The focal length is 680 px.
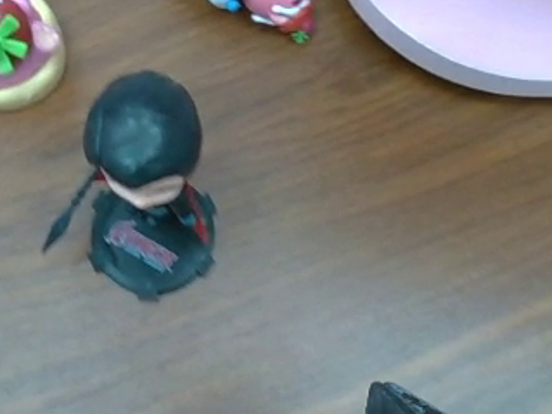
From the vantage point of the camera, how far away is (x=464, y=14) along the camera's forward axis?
0.994 ft

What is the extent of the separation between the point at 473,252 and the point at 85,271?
0.169m

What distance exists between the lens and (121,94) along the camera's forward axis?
21.5 cm

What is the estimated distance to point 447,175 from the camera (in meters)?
0.312

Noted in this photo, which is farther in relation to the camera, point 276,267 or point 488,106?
point 488,106

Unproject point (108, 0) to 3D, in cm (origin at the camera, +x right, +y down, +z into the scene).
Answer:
(-8.1, -9.8, 32.7)

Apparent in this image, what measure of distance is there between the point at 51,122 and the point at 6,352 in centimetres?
10.7

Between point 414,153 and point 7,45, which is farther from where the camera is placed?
point 414,153

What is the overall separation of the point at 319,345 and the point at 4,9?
0.187 meters

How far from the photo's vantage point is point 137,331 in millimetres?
282

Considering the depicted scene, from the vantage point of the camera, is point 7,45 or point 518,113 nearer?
point 7,45

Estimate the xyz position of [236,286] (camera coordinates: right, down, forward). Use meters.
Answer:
(-0.018, 0.035, 0.291)

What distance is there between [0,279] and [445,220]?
0.197 m

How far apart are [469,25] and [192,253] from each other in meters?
0.151

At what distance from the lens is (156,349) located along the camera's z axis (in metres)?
0.281

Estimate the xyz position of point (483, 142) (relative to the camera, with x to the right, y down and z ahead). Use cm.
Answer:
(9.2, -2.8, 31.8)

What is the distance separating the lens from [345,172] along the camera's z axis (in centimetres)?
30.9

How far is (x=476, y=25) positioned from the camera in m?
0.302

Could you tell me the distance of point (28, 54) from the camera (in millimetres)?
284

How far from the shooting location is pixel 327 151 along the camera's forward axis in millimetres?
312

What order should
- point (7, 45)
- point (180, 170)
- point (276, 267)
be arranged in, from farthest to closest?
1. point (276, 267)
2. point (7, 45)
3. point (180, 170)

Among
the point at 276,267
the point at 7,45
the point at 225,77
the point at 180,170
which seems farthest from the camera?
the point at 225,77

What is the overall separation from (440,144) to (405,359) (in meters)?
0.098
